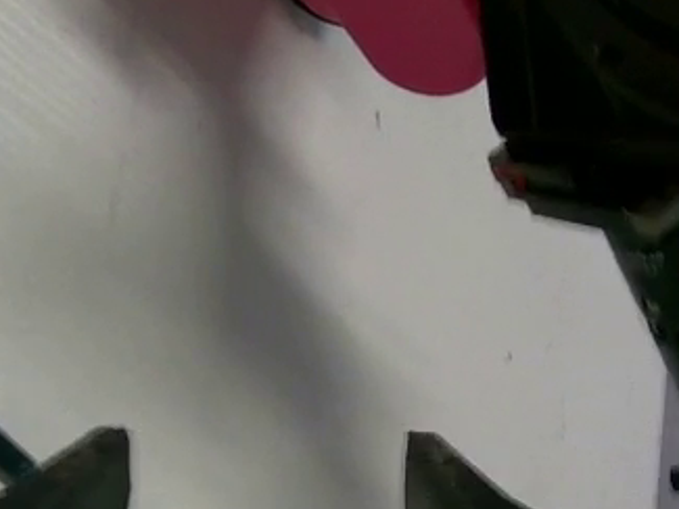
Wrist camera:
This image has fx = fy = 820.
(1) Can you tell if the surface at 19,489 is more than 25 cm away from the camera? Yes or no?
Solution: no
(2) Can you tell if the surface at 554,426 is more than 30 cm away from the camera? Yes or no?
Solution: yes
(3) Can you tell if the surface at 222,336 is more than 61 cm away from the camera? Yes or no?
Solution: no
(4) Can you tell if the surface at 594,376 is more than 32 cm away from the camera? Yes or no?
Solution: yes
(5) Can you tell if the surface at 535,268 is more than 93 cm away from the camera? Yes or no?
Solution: no
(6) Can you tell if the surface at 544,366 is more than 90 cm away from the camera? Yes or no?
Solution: no
